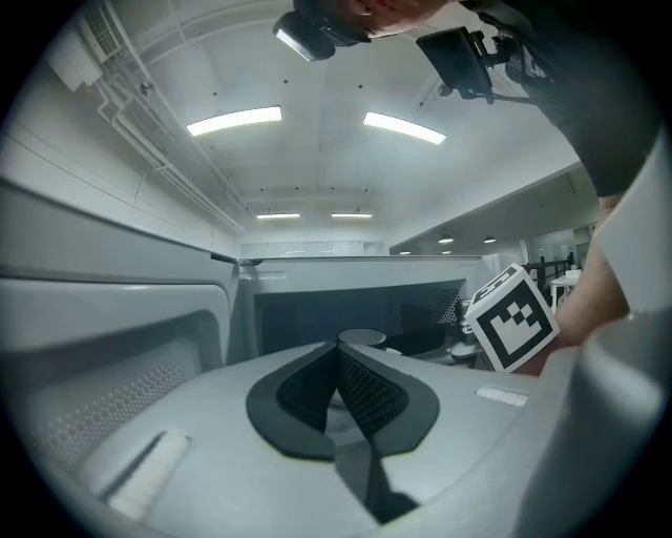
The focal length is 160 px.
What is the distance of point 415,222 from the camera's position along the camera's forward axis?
468.9cm

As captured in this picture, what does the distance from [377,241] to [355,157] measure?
11.506 feet

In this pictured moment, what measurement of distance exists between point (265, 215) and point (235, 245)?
6.379ft

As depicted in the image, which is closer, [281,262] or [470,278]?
[281,262]

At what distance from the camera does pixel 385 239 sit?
20.733ft

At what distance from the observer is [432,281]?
193mm

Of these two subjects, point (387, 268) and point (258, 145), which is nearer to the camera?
point (387, 268)

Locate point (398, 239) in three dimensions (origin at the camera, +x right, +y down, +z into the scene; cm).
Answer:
(234.4, -105.6, 578.7)

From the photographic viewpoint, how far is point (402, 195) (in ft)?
16.21

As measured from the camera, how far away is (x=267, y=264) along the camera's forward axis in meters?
0.16

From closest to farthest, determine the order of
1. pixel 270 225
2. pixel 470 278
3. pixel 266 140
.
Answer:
pixel 470 278 → pixel 266 140 → pixel 270 225

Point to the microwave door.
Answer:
(104,367)

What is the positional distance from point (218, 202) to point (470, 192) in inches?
252.13

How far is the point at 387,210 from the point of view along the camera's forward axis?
19.960ft

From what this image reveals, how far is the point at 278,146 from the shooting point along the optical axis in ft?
9.32

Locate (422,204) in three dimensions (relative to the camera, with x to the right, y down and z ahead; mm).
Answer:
(2527, -1844, 4184)

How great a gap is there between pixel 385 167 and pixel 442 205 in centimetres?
178.0

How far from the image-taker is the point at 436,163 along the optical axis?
122.63 inches
